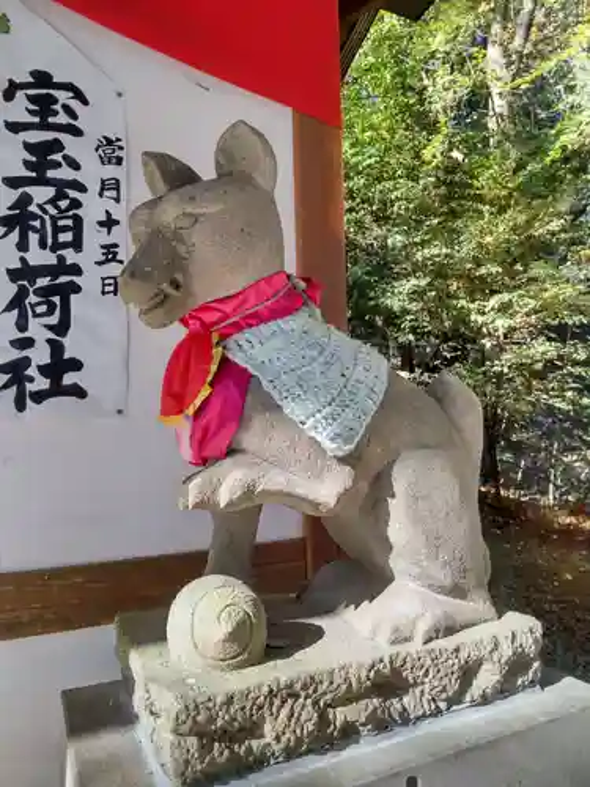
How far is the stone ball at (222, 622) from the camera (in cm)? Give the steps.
Edges: (166, 622), (266, 622)
Real size ≈ 13.7 cm
Apparent size = 266 − 166 = 100 px
Focal length ≈ 710 px
Distance from the camera = focal length × real size / apparent size = 710 × 13.7 / 100 = 97.3 cm
